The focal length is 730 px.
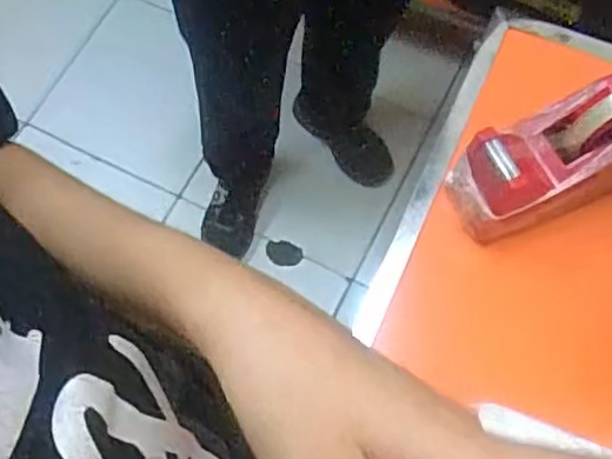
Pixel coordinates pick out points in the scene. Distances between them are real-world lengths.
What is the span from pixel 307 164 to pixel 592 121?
3.262 feet

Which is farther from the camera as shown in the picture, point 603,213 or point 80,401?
point 603,213

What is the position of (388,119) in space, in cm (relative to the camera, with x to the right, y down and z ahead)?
(18.0, -24.1, 158.5)

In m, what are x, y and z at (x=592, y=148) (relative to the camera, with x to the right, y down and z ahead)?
(0.198, -0.057, 0.512)

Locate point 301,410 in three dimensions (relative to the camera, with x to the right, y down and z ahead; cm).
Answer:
(-0.1, 5.4, 22.2)

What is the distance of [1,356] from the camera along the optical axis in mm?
209

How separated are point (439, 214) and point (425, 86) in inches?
44.04

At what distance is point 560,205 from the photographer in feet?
1.747

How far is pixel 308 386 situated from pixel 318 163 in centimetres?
128.9

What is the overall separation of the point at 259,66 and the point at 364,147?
14.95 inches

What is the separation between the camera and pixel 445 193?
1.859 ft

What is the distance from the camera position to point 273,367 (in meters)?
0.228

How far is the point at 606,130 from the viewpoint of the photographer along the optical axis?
0.503m

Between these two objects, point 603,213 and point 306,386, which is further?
point 603,213

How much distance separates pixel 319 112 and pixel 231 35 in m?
0.360

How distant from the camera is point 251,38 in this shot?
3.833ft

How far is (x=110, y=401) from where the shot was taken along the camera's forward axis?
226 millimetres

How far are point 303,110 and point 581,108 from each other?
100.3 centimetres

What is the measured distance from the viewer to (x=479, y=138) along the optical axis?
50.5cm

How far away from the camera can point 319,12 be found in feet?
4.026
